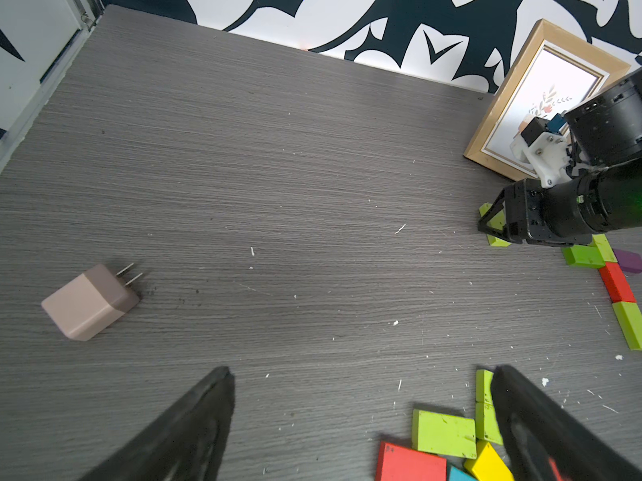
the red block at (x=403, y=465) offset left or right of the jaws: 38 millimeters right
gripper advance to level with the beige plug charger: 106 millimeters
the red block at (x=403, y=465) forward distance from tips along the approach axis: 59 millimeters
the beige plug charger side relative to gripper (left/right): left
vertical aim offset for the red block at (x=403, y=465), gripper frame: 185 millimeters down
